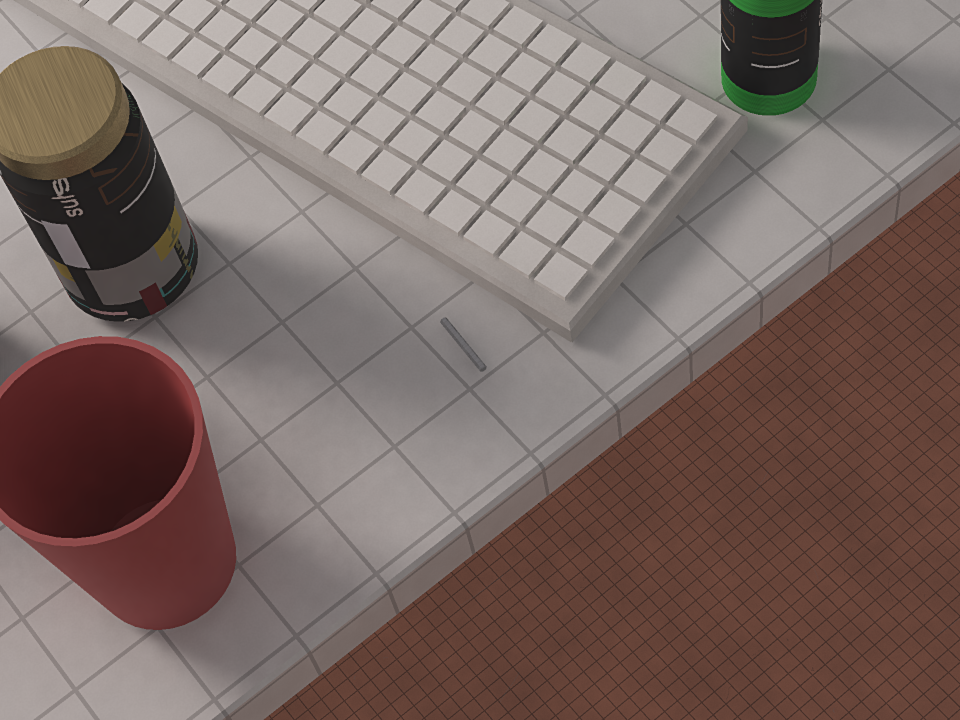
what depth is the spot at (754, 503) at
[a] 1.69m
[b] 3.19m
a
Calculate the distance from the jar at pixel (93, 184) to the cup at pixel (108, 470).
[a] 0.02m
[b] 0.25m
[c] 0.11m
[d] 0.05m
c
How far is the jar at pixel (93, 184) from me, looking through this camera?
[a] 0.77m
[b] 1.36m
a
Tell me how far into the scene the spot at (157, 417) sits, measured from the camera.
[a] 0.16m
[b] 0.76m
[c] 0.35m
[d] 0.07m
b
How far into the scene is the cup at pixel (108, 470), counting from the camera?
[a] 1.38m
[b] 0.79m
b
